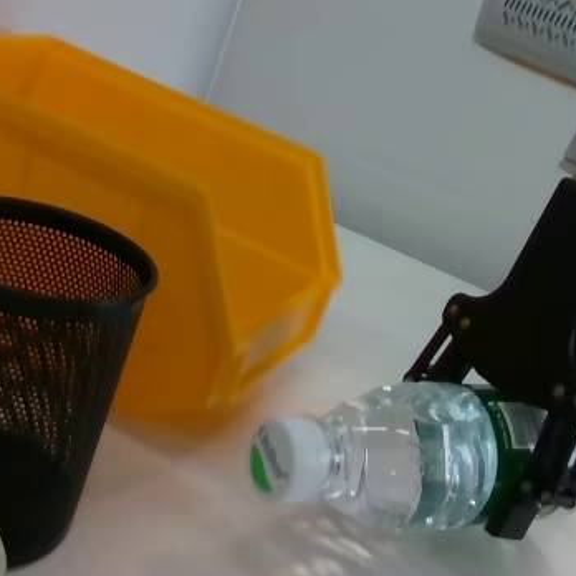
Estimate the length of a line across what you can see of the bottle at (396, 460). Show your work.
Physical span ≈ 5.9 cm
Edge pixels: (396, 384), (396, 528)
Span in the image = 528 - 384 = 144 px
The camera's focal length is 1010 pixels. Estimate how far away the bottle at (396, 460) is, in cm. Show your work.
Depth = focal length · physical span / span in the image = 1010 · 5.9 / 144 = 41.4 cm
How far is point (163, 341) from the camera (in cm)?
43.8
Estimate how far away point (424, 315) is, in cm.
72.5
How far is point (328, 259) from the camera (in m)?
0.547
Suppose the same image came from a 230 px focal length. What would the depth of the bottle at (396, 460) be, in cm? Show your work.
Depth = focal length · physical span / span in the image = 230 · 5.9 / 144 = 9.4 cm
